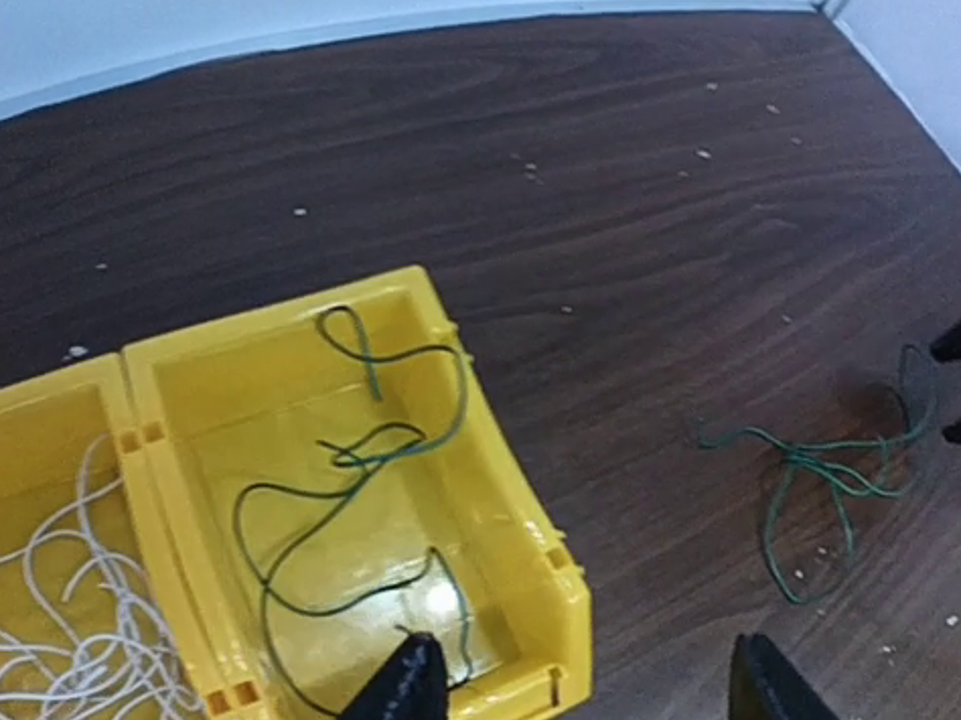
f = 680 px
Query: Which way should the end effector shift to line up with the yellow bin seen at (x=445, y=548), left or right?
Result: Going by the photo, left.
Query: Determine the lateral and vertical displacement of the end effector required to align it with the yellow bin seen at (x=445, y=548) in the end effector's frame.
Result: Move the gripper 6.2 cm left and 12.3 cm down.
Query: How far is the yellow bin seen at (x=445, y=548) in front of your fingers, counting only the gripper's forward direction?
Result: Estimated 15.1 cm.
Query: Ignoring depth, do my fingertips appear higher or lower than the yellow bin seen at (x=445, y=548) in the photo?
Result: The fingertips are lower in the photo.
